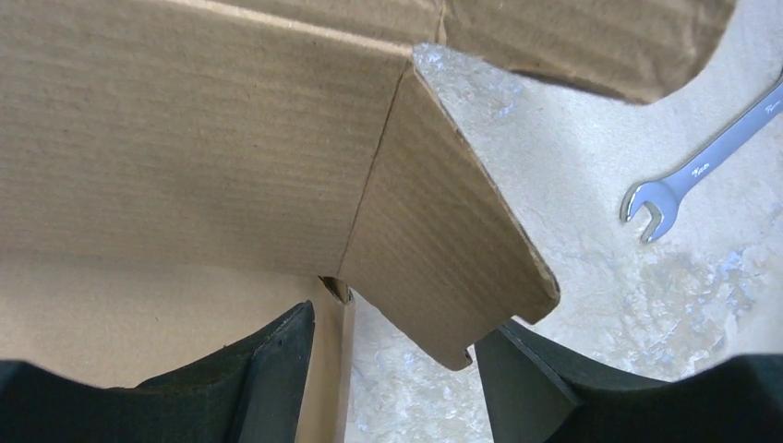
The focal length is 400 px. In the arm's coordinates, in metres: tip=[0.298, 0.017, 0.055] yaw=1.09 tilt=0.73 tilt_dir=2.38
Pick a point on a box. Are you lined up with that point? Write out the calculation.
Box: at (229, 134)
Where the gripper would land if it went straight down: (371, 270)
Gap right in the image ≈ -0.045 m
Gap up in the image ≈ 0.052 m
Image right, in the arm's axes = (cos(yaw), sin(yaw)) = (cos(1.09), sin(1.09)) = (0.462, 0.887)
Image up, in the arm's axes = (-sin(yaw), cos(yaw)) = (-0.887, 0.462)
Move = gap right · image right + gap up · image up = -0.045 · (0.462, 0.887) + 0.052 · (-0.887, 0.462) = (-0.067, -0.016) m
Goal = tip + move = (0.298, 0.017) + (-0.067, -0.016) = (0.231, 0.001) m
Distance to move = √((-0.067)² + (-0.016)²) = 0.069 m
Lined up (within 0.02 m)? 0.069 ≥ 0.02, so no
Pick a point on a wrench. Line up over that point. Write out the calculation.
Wrench: at (659, 194)
Where the gripper would land if it went straight down: (371, 270)
Gap right in the image ≈ 0.161 m
Gap up in the image ≈ 0.035 m
Image right, in the arm's axes = (cos(yaw), sin(yaw)) = (cos(1.09), sin(1.09)) = (0.462, 0.887)
Image up, in the arm's axes = (-sin(yaw), cos(yaw)) = (-0.887, 0.462)
Move = gap right · image right + gap up · image up = 0.161 · (0.462, 0.887) + 0.035 · (-0.887, 0.462) = (0.043, 0.159) m
Goal = tip + move = (0.298, 0.017) + (0.043, 0.159) = (0.341, 0.176) m
Distance to move = √(0.043² + 0.159²) = 0.165 m
Lined up before the move (within 0.02 m)? 0.165 ≥ 0.02, so no
